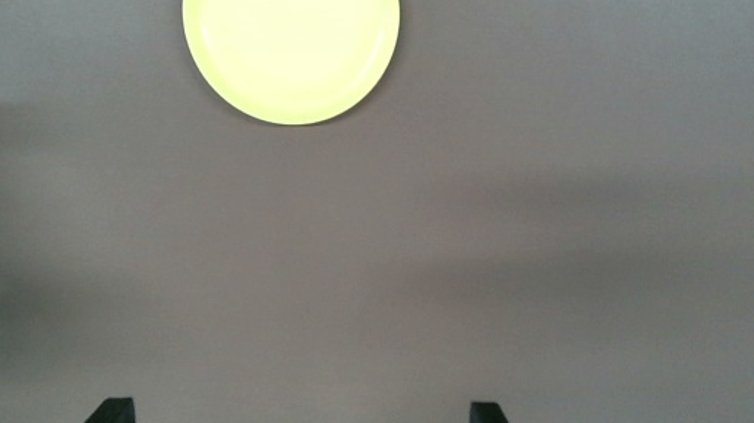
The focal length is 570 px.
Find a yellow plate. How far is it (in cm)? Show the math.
Pixel: (292, 10)
Edge pixels: (183, 10), (398, 10)
Span in the image = 398 − 183 = 215 px
Real span ≈ 18.5 cm
Depth = focal length × real span / span in the image = 570 × 18.5 / 215 = 49.0 cm
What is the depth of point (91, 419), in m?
0.134
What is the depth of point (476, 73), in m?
0.515
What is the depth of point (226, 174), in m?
0.536
